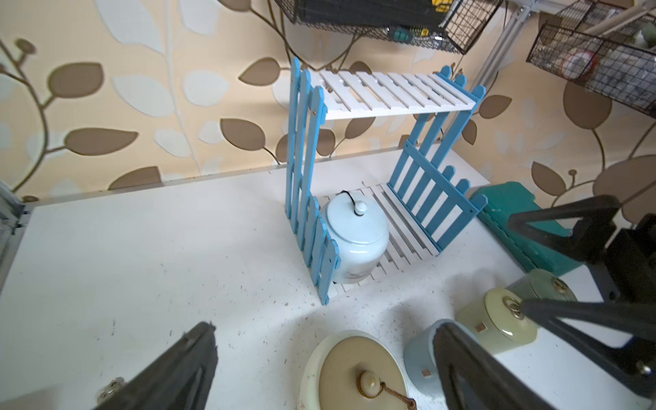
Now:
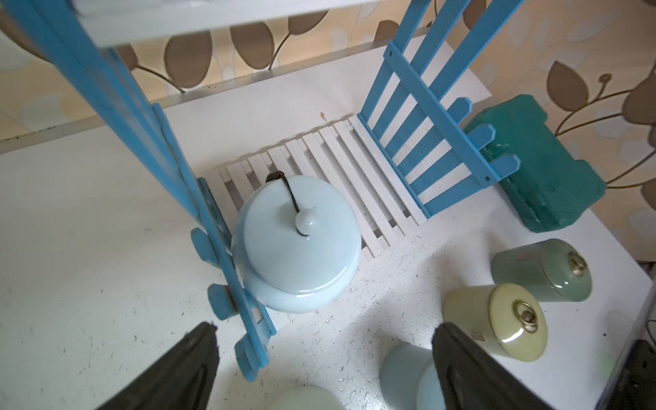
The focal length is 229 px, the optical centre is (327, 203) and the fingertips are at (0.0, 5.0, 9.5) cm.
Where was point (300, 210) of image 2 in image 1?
[356, 202]
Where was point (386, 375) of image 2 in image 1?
[408, 355]
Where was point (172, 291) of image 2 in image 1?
[264, 265]
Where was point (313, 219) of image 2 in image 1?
[364, 205]
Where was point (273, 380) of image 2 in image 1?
[323, 336]
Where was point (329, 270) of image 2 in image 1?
[371, 235]
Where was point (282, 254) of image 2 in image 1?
[346, 221]
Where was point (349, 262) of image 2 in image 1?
[382, 235]
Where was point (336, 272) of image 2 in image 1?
[375, 237]
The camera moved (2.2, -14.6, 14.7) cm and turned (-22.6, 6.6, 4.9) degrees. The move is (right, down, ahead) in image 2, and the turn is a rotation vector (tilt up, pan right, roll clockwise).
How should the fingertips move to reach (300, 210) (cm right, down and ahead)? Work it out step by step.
Same point in image 1: (356, 202)
Lens distortion: small
With the camera's turn undone = (356, 202) rotated by (22.6, -6.6, -4.9) degrees = (326, 105)
Shift in y = 105 - 210 = -105 px
Pixels from centre = 105 - 203 = -98 px
Depth = (focal length × move down - pixels from centre × move ahead) / shift = (229 × (-14.6) - (-98) × 14.7) / (-105) = (-3343.4 - (-1440.6)) / (-105) = -1902.8 / (-105) = 18.1 cm
Right of the camera = (x - centre x) × depth / focal length = (300 - 327) × 18.1 / 229 = -2.1 cm
Down from the camera = (y - centre y) × depth / focal length = (210 - 203) × 18.1 / 229 = 0.6 cm
From the fingertips = (right, down, depth) - fingertips = (-2.1, 0.6, 18.1) - (0.0, 5.0, 9.5) = (-2.1, -4.4, 8.6) cm
Between the fingers? no
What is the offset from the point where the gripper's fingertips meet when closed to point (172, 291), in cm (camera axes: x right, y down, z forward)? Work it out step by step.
Same point in image 1: (264, 265)
Lens distortion: small
With the camera's turn undone = (264, 265) rotated by (22.6, -6.6, -4.9) degrees = (239, 180)
Shift in y = 180 - 291 = -111 px
Pixels from centre = 180 - 203 = -23 px
Depth = (focal length × move down - pixels from centre × move ahead) / shift = (229 × (-14.6) - (-23) × 14.7) / (-111) = (-3343.4 - (-338.1)) / (-111) = -3005.3 / (-111) = 27.1 cm
Right of the camera ≈ -18.4 cm
Down from the camera ≈ 9.7 cm
From the fingertips = (right, down, depth) - fingertips = (-18.4, 9.7, 27.1) - (0.0, 5.0, 9.5) = (-18.4, 4.7, 17.6) cm
Between the fingers? no
